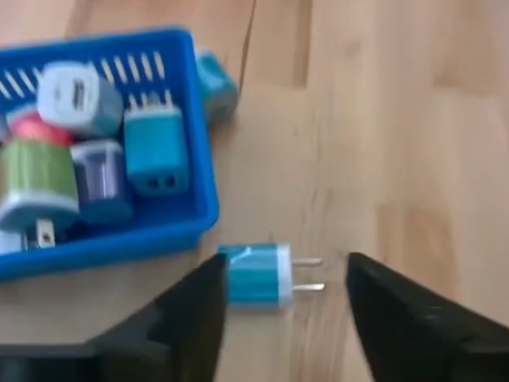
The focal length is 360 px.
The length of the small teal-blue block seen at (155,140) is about 4.5 cm.
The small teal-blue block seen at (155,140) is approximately 3.2 cm in width.
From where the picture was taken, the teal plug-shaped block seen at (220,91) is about 21.1 cm away.
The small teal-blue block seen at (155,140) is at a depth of 19.1 cm.
